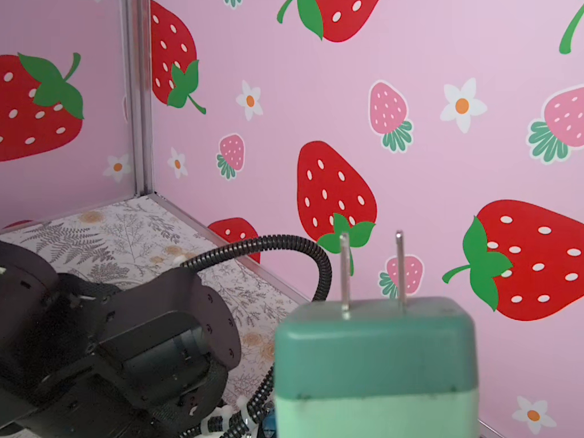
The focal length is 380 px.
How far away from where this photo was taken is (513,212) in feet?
1.527

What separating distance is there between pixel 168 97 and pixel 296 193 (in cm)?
34.9

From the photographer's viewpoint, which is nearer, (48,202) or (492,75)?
(492,75)

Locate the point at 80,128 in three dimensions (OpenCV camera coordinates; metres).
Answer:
(-0.393, -0.160, 0.876)

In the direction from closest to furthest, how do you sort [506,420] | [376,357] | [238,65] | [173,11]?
[376,357], [506,420], [238,65], [173,11]

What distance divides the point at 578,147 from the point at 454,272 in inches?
9.27

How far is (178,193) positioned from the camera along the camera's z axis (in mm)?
954

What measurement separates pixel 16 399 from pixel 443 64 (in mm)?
506

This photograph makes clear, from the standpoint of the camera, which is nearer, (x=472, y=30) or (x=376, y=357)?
(x=376, y=357)

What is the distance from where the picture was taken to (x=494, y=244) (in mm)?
493

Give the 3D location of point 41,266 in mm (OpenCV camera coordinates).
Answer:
(-140, 27, 264)

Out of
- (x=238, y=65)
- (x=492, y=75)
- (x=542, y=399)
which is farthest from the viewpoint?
(x=238, y=65)

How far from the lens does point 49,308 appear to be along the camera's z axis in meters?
0.254

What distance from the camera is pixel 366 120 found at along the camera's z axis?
0.587 metres

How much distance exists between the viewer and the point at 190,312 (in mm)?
245

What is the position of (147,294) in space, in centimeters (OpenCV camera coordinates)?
(-8.4, 4.4, 26.1)

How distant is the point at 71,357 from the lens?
0.797 feet

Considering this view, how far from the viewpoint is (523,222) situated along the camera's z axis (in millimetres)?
460

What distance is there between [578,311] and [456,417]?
0.513 m

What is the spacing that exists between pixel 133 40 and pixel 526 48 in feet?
2.375

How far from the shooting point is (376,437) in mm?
71

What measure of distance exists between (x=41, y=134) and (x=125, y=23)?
0.803ft

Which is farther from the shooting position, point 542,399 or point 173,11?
point 173,11
